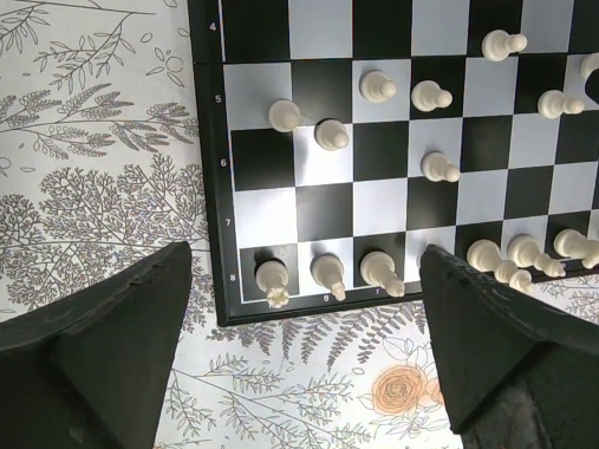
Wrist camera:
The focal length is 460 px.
If the photo is flipped horizontally, on which side of the white pawn at column 500, row 43 would the cream-white rook at column 376, row 266 appear: right or left?
A. left B. right
Answer: B. right
To slide the white pawn at column 500, row 43 to the nearest side edge of the photo, which way should it move, right or left?
A. left B. right
Answer: B. right
